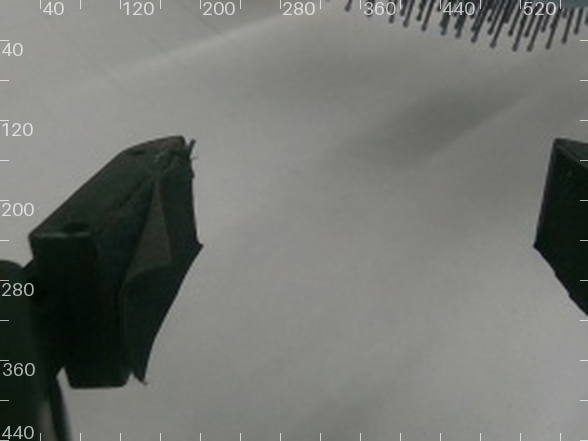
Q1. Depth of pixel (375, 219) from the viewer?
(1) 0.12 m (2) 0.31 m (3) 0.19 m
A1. 3

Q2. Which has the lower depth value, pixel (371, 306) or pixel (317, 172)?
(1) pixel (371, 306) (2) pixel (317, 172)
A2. 1

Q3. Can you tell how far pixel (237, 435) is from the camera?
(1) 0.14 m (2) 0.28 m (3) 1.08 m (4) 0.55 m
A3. 1

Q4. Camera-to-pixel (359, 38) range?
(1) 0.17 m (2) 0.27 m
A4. 2

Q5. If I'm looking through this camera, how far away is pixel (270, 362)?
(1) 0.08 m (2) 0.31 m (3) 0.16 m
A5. 3

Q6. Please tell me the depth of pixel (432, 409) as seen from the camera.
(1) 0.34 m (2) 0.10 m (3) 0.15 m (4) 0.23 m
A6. 3

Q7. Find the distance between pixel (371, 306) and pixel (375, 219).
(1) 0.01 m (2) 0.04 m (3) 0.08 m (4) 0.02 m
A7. 2

